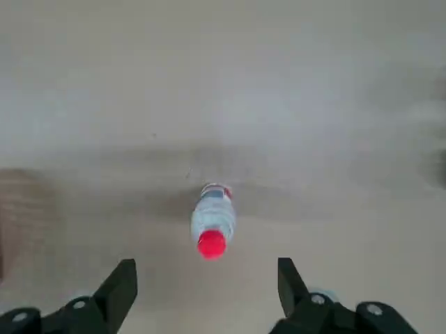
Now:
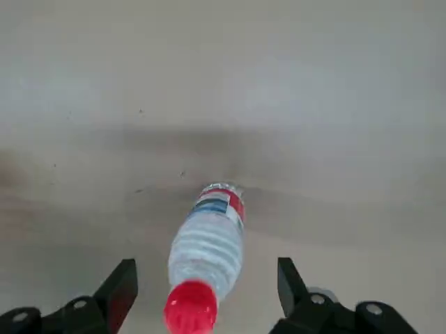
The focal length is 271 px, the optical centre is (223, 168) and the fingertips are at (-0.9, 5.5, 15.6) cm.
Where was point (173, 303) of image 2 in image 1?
[200, 241]
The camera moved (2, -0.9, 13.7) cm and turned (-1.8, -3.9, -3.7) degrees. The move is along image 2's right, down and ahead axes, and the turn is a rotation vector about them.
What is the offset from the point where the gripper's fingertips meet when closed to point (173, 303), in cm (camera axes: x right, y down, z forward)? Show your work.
In image 1: (200, 241)
Lens distortion: small
Without the rotation = (200, 241) rotated by (1.8, 3.9, 3.7) degrees = (214, 231)
Disparity in y = 231 - 303 = -72 px
Pixels from centre = 231 - 168 = 63 px
Depth = (focal length * move down - pixels from centre * move ahead) / disparity = (271 * (-0.9) - 63 * 13.7) / (-72) = (-243.9 - 863.1) / (-72) = -1107 / (-72) = 15.4 cm
Right of the camera = (x - centre x) * depth / focal length = (173 - 223) * 15.4 / 271 = -2.8 cm
Down from the camera = (y - centre y) * depth / focal length = (303 - 168) * 15.4 / 271 = 7.7 cm
From the fingertips = (right, down, depth) - fingertips = (-2.8, 7.7, 15.4) - (-0.9, 5.5, 15.6) = (-1.9, 2.2, -0.2) cm
If I closed now, would that point be between the fingertips? no
